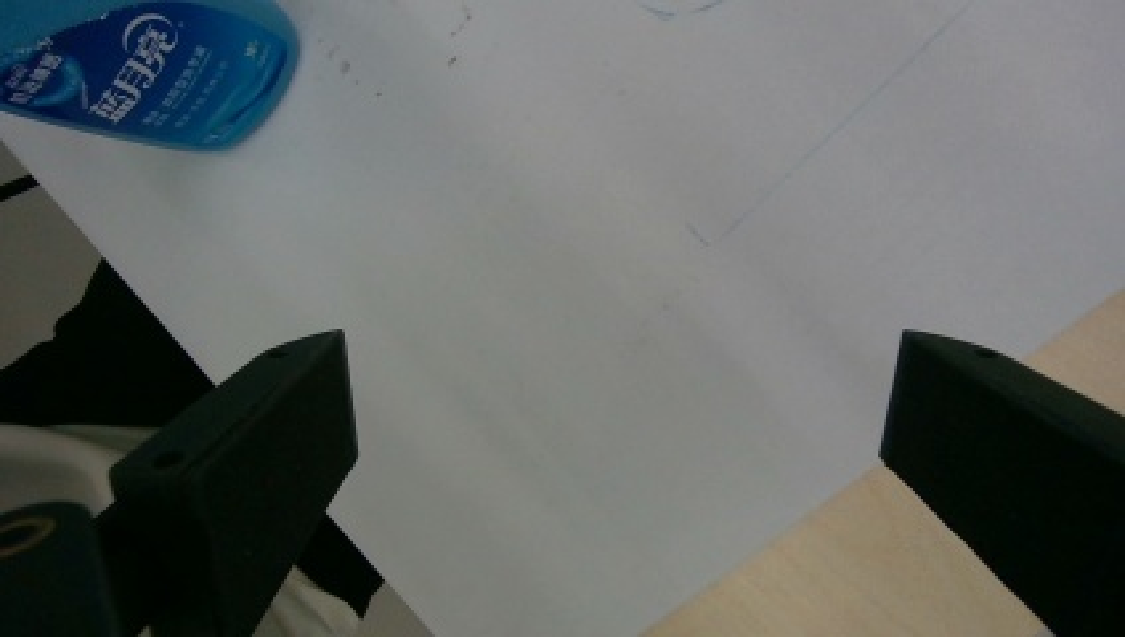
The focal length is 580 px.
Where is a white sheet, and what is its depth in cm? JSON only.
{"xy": [598, 266], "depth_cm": 31.5}
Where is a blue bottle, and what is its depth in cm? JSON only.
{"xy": [160, 72], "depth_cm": 26.1}
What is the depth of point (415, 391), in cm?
34.5
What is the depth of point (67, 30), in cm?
22.2
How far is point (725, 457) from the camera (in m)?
0.316
